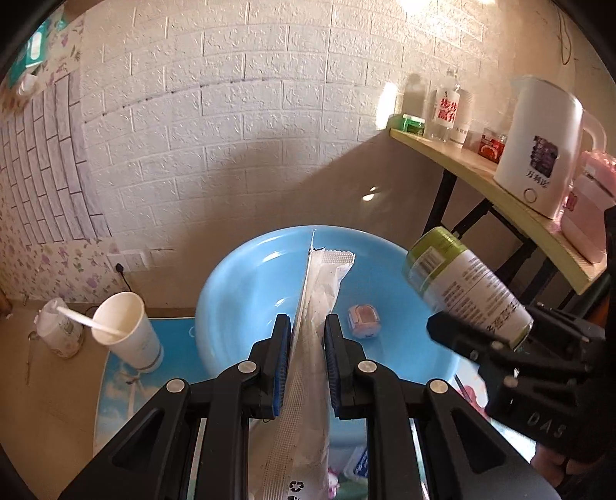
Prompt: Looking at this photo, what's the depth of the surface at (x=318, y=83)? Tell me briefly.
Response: It's about 17.7 inches away.

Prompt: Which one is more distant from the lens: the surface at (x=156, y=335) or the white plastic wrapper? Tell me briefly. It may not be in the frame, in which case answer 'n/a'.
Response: The more distant is the surface at (x=156, y=335).

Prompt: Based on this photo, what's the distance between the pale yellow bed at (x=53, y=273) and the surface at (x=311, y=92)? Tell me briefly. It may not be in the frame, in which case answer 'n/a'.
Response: n/a

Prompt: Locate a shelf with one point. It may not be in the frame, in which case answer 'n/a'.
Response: (x=501, y=192)

